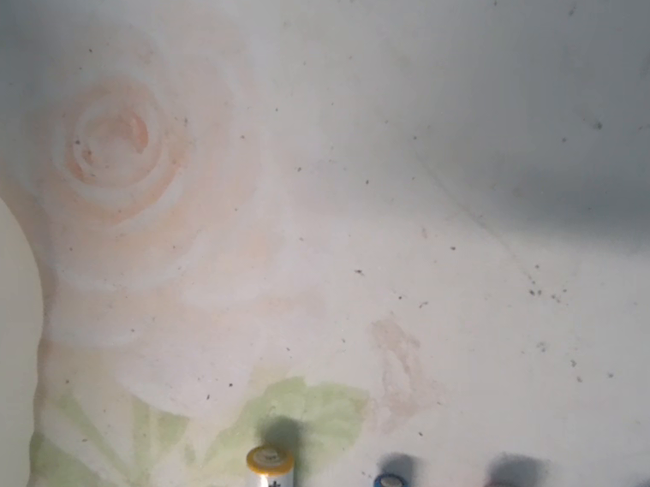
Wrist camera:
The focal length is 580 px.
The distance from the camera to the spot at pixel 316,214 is 16 centimeters.
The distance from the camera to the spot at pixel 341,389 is 17 centimeters.
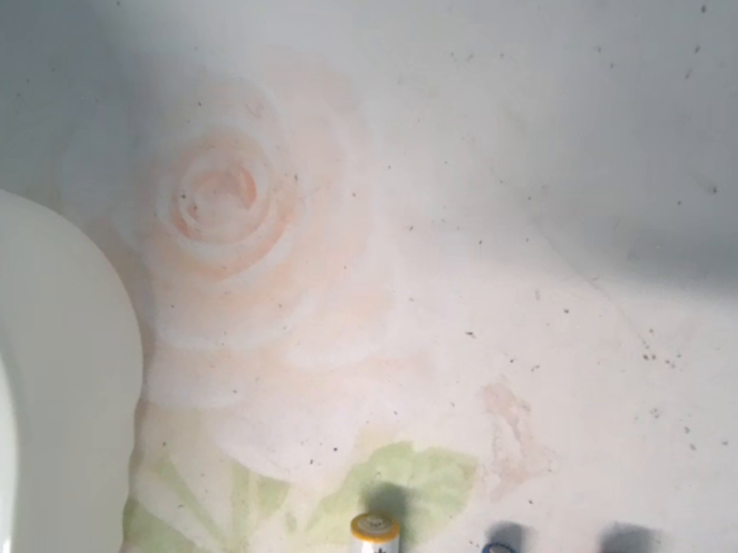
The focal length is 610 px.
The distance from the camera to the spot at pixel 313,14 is 16 centimeters.
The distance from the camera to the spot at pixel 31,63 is 18 centimeters.
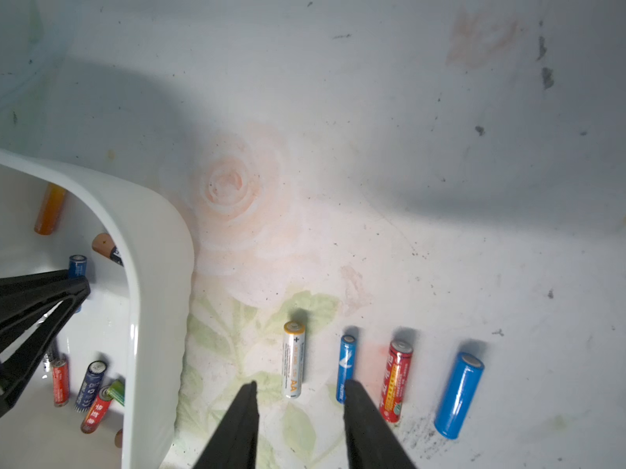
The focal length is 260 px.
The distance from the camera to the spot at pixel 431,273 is 16 centimeters.
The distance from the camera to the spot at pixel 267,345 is 19 centimeters.
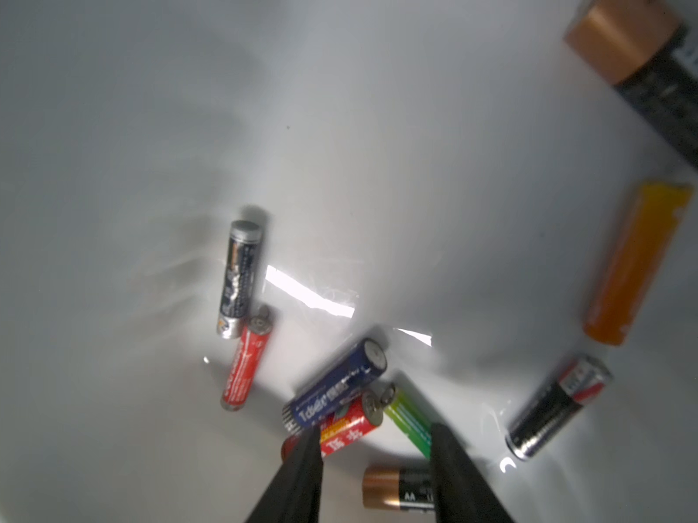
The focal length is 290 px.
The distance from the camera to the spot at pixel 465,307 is 10 centimeters.
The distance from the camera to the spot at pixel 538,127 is 8 centimeters.
